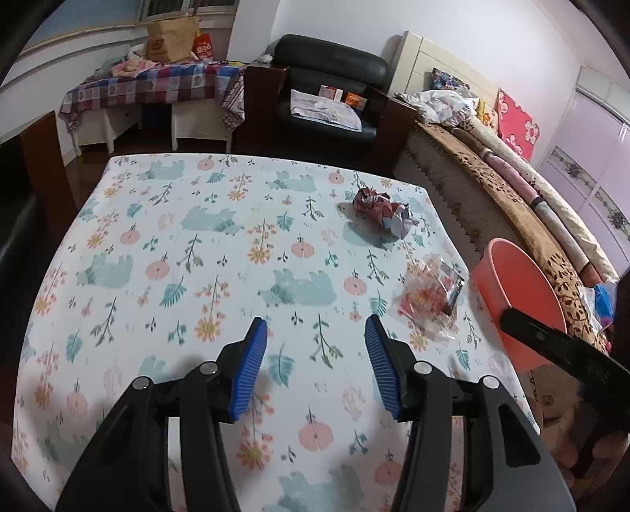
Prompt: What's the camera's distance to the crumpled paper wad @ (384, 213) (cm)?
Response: about 27cm

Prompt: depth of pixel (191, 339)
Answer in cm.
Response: about 15cm

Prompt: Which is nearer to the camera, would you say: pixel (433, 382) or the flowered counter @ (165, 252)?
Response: pixel (433, 382)

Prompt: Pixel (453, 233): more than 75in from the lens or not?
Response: no

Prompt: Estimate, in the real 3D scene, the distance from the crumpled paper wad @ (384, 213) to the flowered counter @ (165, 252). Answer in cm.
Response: about 23cm

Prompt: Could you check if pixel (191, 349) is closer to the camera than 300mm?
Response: yes

